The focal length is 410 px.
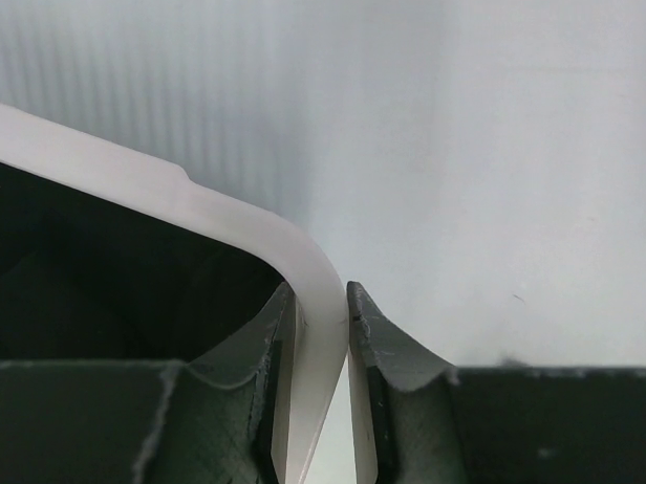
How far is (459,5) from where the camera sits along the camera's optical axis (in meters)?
0.195

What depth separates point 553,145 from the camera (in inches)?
8.00

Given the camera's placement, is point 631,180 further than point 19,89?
No

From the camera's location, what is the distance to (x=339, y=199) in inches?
8.79

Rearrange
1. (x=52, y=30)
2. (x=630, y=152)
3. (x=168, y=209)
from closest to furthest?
(x=168, y=209) < (x=630, y=152) < (x=52, y=30)

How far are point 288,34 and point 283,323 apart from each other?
161mm

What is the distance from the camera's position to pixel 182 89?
0.220 metres

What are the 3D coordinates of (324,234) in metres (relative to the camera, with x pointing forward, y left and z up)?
(0.229, -0.001, 0.004)

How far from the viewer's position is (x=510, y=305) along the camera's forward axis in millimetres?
225

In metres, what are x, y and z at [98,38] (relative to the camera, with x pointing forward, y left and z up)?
(0.220, 0.121, 0.110)

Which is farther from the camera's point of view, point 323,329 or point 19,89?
point 19,89

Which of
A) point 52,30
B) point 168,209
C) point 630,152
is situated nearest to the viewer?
point 168,209

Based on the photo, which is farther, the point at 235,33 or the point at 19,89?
the point at 19,89

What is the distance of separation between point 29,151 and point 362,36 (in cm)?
15.4

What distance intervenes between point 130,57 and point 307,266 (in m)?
0.170

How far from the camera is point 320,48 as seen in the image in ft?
0.679

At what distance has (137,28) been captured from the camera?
0.216 m

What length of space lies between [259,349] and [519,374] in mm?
62

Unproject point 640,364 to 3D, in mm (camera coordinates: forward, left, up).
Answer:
(223, -175, -68)

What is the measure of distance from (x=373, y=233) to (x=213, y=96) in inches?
4.46

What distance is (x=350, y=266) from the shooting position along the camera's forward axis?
231 millimetres

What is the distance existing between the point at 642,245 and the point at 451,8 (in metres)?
0.155

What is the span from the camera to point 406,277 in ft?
0.749
